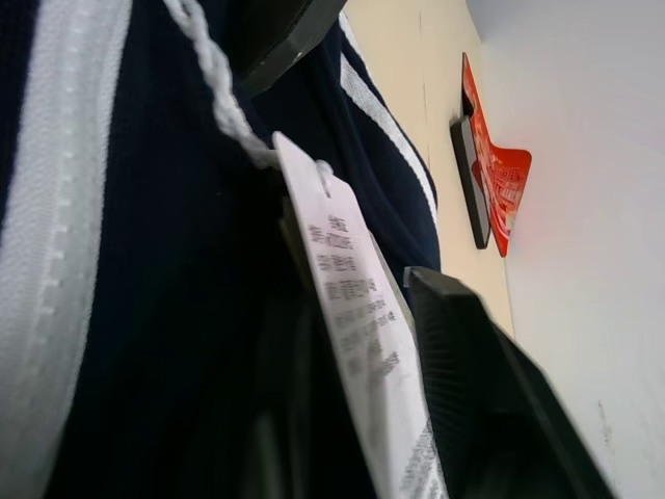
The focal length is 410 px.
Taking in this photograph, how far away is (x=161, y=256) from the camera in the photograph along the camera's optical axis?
0.079 metres

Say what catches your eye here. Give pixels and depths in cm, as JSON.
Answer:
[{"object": "paper tags", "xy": [358, 312], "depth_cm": 9.2}]

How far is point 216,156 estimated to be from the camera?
89 millimetres

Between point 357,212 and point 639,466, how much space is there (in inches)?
22.78

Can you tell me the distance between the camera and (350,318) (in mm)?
87

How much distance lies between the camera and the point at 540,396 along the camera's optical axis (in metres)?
0.061

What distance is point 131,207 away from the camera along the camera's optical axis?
2.98 inches

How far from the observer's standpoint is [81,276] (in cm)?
6.6

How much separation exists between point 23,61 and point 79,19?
0.012m

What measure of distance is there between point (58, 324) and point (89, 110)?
0.117 ft

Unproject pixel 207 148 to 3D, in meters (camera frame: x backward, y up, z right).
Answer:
(-0.087, 0.021, -0.025)

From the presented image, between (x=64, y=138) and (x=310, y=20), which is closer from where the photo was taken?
(x=64, y=138)

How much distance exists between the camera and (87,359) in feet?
0.216

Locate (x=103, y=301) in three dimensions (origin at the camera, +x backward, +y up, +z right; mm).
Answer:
(-68, -9, -38)

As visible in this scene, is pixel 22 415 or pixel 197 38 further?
pixel 197 38

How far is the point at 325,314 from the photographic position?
3.09 inches

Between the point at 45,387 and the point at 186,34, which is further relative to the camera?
the point at 186,34

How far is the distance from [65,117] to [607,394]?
0.626 metres
